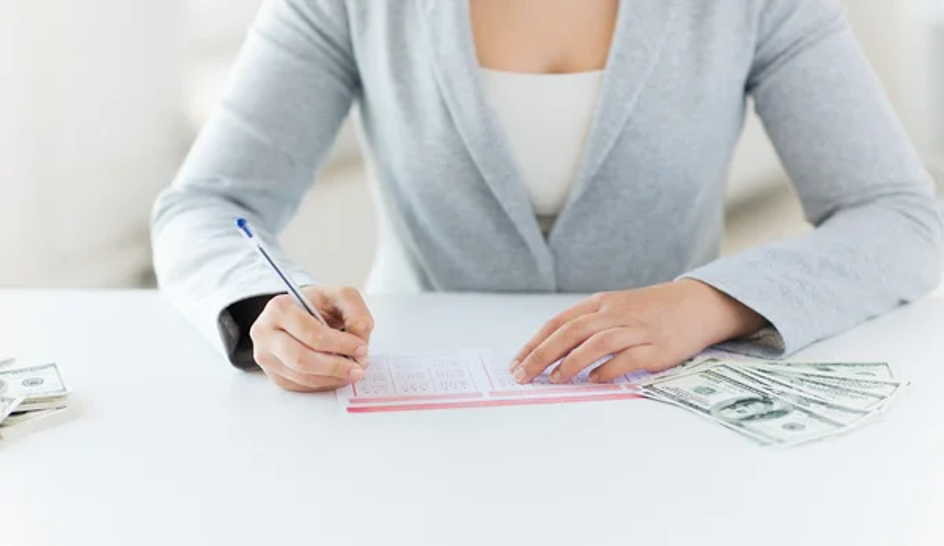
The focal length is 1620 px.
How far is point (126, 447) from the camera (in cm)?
104.6
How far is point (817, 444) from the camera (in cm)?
104.9
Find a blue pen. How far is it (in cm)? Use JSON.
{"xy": [279, 269], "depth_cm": 115.9}
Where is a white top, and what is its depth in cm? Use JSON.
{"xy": [545, 129], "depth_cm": 145.6}
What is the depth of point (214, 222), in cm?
137.0
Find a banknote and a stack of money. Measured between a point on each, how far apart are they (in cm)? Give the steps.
Banknote: pixel (744, 406), depth ~ 111.2 cm
Stack of money: pixel (781, 397), depth ~ 112.8 cm
Offset in the image plane ~ 2.8 cm
Depth offset = 112.8 - 111.2 = 1.6 cm
Total distance = sqrt(offset in the image plane**2 + depth offset**2) = sqrt(2.8**2 + 1.6**2) = 3.2 cm
